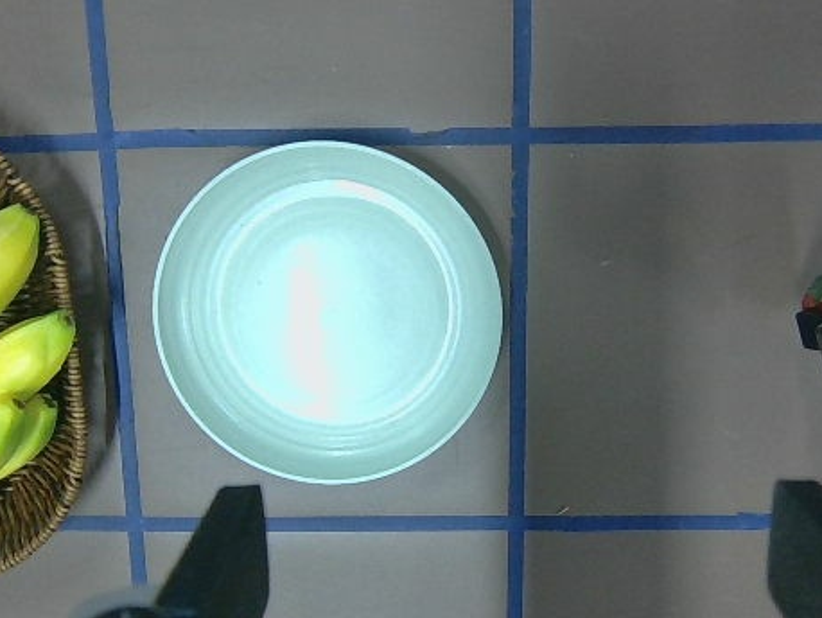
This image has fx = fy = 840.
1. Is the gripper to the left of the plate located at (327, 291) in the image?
No
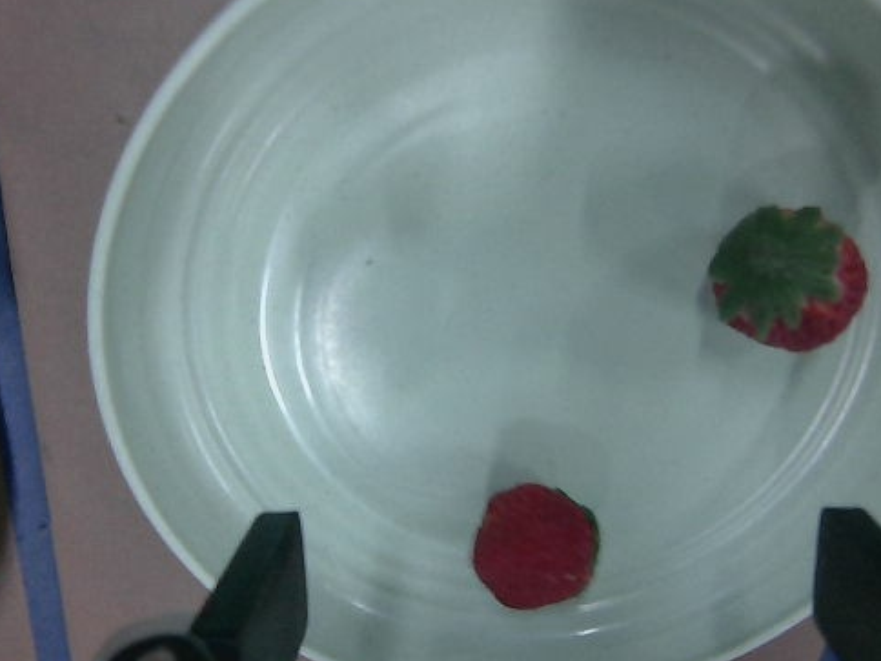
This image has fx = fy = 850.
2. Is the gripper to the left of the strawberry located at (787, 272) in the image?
Yes
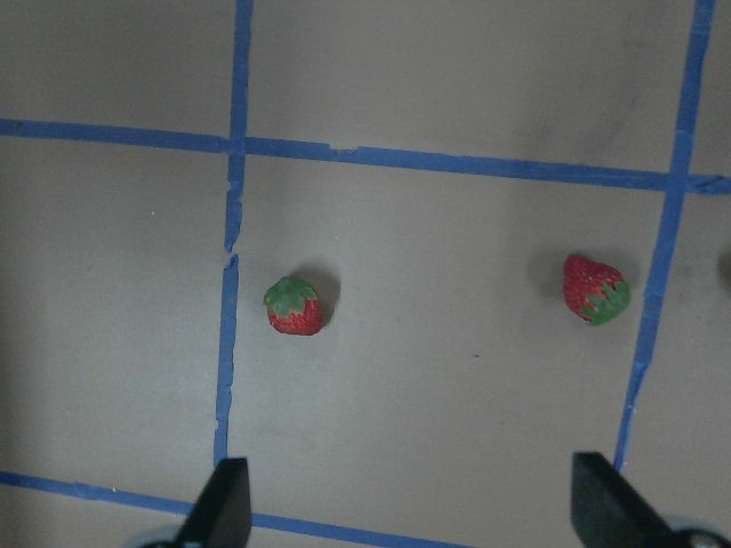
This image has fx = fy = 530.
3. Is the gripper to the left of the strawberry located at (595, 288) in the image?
Yes
